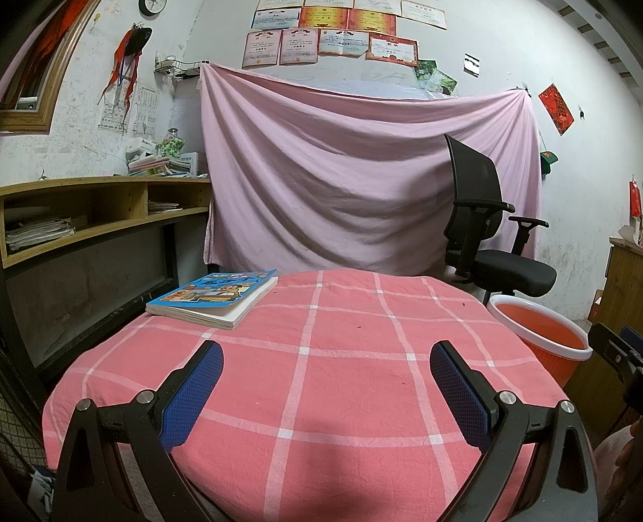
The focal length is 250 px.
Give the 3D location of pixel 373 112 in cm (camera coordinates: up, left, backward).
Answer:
(70.8, -24.3, -103.5)

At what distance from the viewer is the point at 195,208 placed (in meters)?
1.02

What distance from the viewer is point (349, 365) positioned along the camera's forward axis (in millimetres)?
218

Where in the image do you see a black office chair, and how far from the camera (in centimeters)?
(510, 271), 64.8 centimeters

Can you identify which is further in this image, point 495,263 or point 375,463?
point 495,263

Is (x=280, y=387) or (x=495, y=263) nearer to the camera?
(x=280, y=387)

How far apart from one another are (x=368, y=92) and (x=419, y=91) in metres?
0.27

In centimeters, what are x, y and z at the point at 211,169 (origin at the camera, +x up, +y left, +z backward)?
(42.5, 50.4, -103.2)

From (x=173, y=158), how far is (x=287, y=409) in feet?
3.78

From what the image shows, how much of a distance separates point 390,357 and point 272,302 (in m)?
0.19

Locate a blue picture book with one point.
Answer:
[216, 297]

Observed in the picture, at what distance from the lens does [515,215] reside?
43.03 inches

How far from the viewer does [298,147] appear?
1.07m

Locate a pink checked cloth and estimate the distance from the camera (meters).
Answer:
(323, 365), 0.219 meters

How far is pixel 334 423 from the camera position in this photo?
15.3 centimetres

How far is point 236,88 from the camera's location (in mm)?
985

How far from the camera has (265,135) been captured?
1.04 metres

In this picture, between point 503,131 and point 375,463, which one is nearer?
point 375,463

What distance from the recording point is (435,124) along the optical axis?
3.407 ft

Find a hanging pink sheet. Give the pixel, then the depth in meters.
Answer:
(356, 180), 1.096 meters

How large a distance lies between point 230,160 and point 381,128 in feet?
2.36
